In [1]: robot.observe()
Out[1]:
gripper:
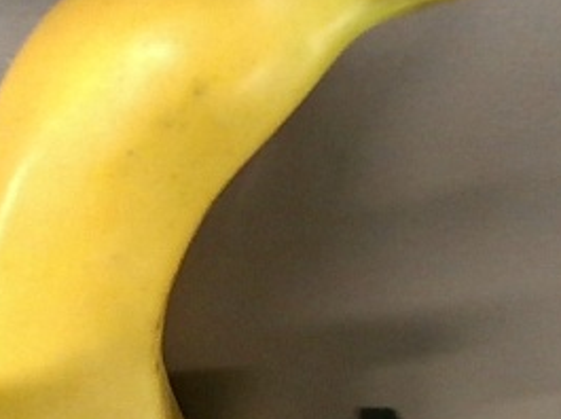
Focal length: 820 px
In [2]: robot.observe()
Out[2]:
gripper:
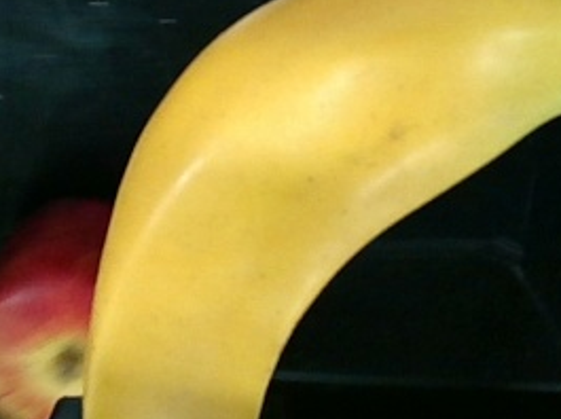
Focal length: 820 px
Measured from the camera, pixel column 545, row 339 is 347 mm away.
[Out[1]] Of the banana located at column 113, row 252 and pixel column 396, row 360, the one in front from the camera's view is the banana located at column 113, row 252.
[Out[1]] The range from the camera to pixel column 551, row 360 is 180 mm.
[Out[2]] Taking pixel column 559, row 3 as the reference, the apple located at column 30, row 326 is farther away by 133 mm.
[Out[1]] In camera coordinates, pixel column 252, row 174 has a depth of 157 mm.
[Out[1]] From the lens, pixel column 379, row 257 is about 167 mm away.
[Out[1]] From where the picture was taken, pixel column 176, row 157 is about 120 mm away.
